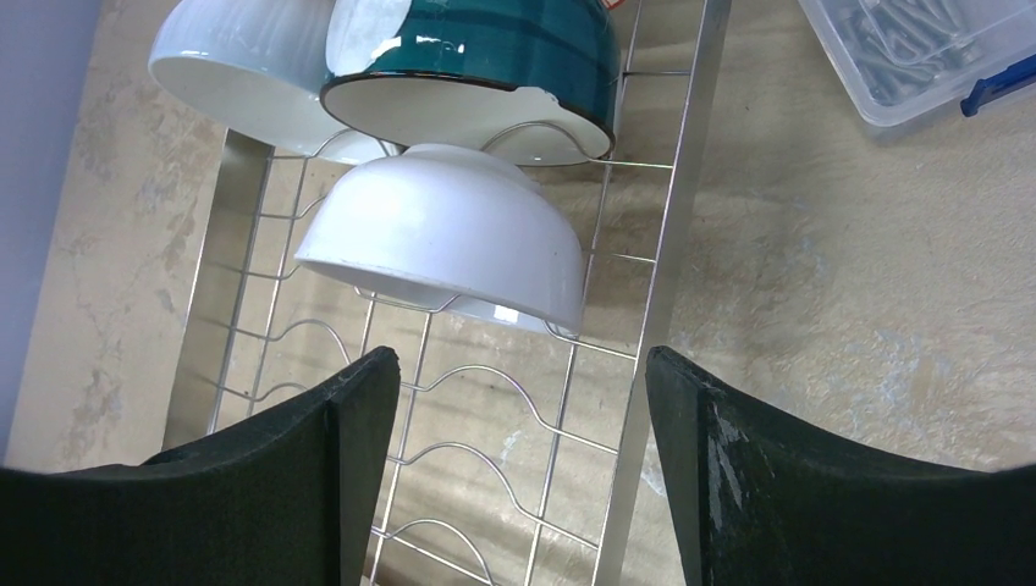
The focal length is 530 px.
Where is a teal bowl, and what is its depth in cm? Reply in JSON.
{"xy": [458, 70], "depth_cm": 15.2}
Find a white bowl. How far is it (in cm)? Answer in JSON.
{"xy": [436, 228], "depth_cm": 16.2}
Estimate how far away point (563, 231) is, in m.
0.187
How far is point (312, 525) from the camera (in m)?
0.090
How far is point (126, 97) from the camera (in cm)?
56.9
